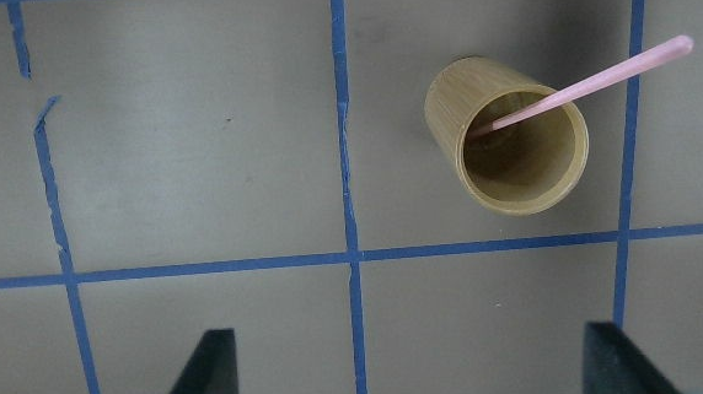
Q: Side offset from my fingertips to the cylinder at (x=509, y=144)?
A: right by 10.2 cm
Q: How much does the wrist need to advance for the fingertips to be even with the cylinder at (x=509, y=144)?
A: 29.2 cm
